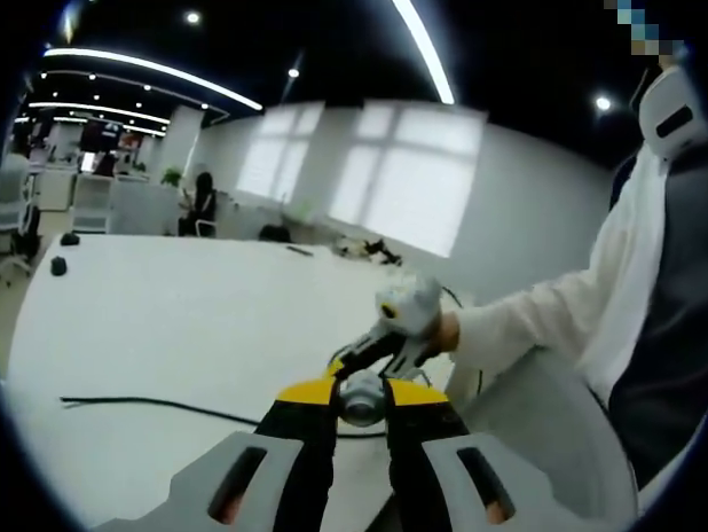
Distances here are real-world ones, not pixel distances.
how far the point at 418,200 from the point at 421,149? Roughly 0.60 meters.
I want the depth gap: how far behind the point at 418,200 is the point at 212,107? The gap is 1.18 meters.
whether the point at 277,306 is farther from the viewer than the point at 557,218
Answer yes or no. no
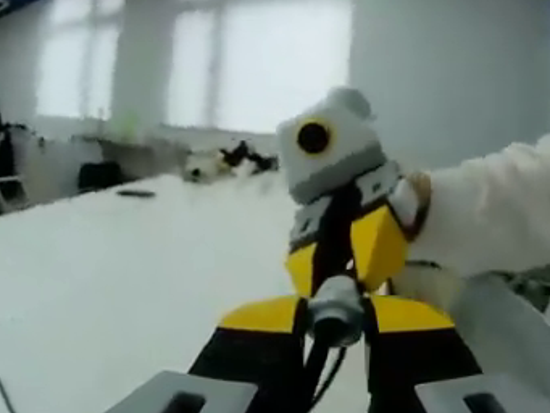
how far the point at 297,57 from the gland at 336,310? Roughly 2.51 meters.
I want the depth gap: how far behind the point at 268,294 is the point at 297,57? The gap is 1.63 meters.
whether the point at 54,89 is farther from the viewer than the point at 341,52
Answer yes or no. yes
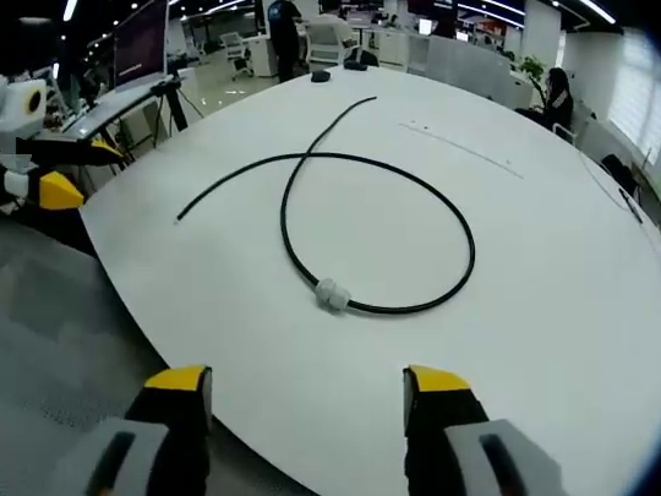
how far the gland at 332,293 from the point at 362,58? Roughly 3.08 meters.
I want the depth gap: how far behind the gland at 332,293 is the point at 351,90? The gap is 0.43 meters.
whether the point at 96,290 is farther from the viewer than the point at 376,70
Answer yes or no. no
